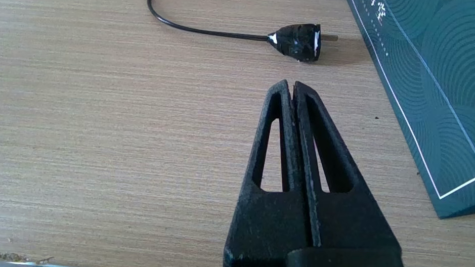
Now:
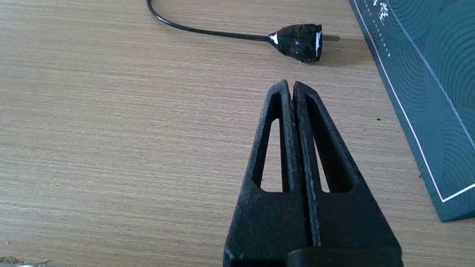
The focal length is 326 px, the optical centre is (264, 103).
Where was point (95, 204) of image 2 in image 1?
[97, 202]
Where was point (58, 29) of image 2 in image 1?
[60, 29]
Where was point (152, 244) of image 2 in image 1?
[152, 241]
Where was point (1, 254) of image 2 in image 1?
[3, 251]
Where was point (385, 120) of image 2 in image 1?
[383, 118]
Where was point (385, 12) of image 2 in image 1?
[382, 12]
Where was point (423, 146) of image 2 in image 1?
[420, 144]
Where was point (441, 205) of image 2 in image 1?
[439, 202]
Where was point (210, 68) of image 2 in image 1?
[210, 68]
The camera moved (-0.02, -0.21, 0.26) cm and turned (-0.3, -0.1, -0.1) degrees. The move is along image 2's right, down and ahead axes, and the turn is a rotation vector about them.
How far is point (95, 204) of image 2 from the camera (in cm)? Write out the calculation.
In image 1: (97, 202)
Lens distortion: small
Corrected for the turn = (97, 202) rotated by (0.3, 0.1, 0.1) degrees = (98, 200)
Disparity in y = 200 - 204 = -4 px, too small to triangulate
Depth ≈ 20.9 cm
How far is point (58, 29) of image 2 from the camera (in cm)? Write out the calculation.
In image 1: (60, 29)
Lens distortion: small
Corrected for the turn = (60, 29) rotated by (0.3, 0.1, 0.1) degrees = (61, 27)
Disparity in x = 61 - 58 = 3 px, too small to triangulate
Depth ≈ 28.7 cm
